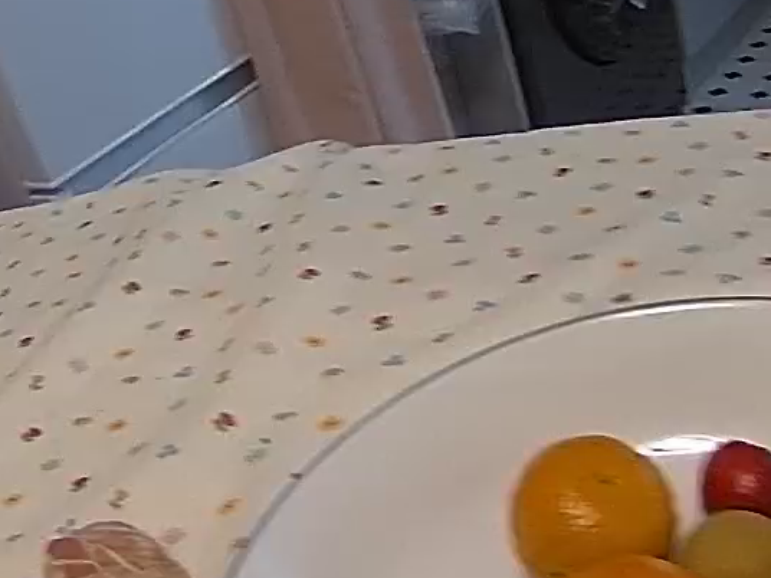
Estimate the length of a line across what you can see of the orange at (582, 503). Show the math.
Actual span ≈ 3.7 cm
Edge pixels: (511, 520), (666, 485)
Span in the image = √((666 − 511)² + (520 − 485)²) = 159 px
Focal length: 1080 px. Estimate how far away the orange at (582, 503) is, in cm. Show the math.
Depth = focal length × actual span ÷ span in the image = 1080 × 3.7 ÷ 159 = 25.1 cm
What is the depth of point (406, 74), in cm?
134.8
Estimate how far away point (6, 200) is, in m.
1.154
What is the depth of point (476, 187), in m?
0.458
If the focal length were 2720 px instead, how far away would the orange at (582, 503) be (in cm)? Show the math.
Depth = focal length × actual span ÷ span in the image = 2720 × 3.7 ÷ 159 = 63.3 cm
